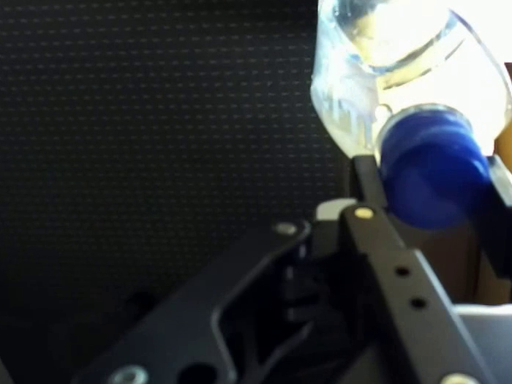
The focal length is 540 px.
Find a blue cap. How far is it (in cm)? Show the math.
Pixel: (434, 164)
Edges: (419, 110), (448, 227)
Apparent size = √((448 - 419)² + (227 - 110)²) = 121 px
Physical size ≈ 3.7 cm
Depth = focal length · physical size / apparent size = 540 · 3.7 / 121 = 16.5 cm
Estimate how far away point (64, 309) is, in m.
1.270
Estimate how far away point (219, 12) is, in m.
0.952
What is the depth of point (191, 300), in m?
0.096
